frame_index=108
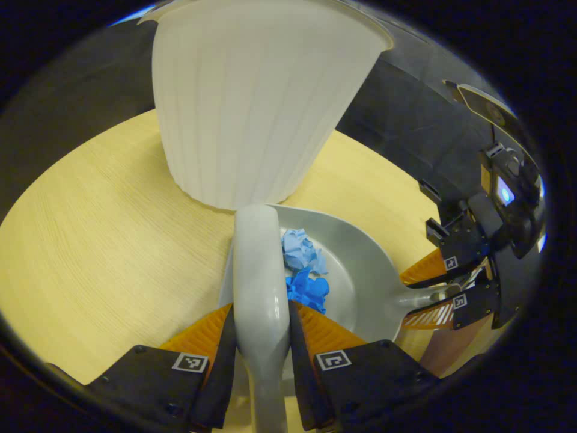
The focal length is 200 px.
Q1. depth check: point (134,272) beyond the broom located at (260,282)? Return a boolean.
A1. True

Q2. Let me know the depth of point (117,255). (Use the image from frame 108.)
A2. 14.5 cm.

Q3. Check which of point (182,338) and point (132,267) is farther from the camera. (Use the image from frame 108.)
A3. Point (132,267).

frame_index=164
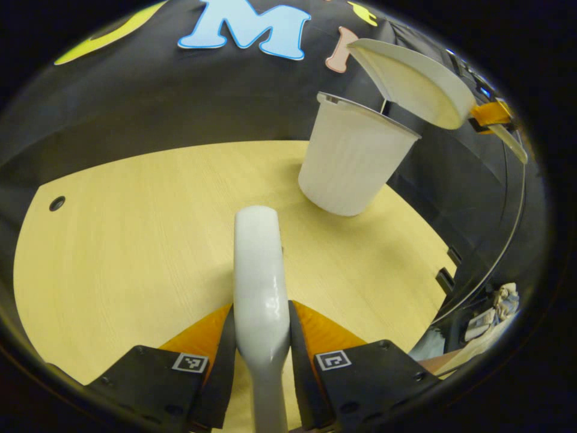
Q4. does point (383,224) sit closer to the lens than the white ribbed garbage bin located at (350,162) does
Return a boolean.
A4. False

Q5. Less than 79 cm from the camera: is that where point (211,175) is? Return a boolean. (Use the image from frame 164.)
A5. True

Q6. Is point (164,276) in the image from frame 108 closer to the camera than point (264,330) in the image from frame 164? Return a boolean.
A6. False

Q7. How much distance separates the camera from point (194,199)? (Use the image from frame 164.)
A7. 33.7 cm.

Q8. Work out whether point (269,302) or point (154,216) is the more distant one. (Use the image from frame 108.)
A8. Point (154,216).

